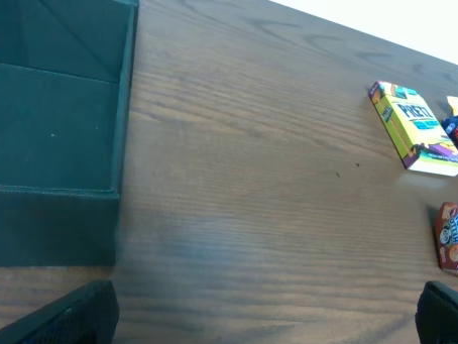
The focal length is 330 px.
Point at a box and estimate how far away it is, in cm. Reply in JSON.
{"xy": [429, 154], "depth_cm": 38.4}
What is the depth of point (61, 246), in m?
0.18
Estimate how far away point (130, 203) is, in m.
0.24
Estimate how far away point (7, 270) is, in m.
0.18
